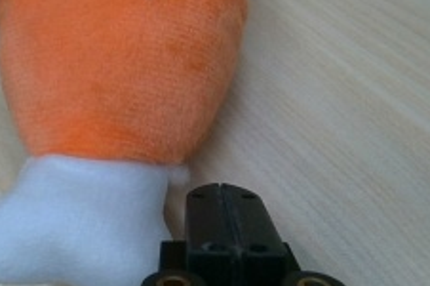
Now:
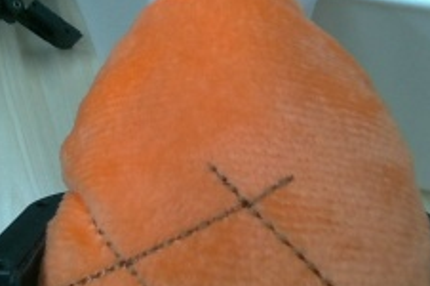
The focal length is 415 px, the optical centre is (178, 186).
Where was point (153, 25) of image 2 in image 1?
out of view
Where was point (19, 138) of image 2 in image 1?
out of view
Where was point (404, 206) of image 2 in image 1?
moved
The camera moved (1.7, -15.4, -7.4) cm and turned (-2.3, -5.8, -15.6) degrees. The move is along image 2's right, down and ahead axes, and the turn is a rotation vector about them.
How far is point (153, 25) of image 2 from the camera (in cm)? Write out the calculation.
In image 1: out of view, so can't triangulate
Depth by eye ≈ 6.9 cm
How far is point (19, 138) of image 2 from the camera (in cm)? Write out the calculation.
In image 1: out of view, so can't triangulate
Depth by eye ≈ 28.9 cm
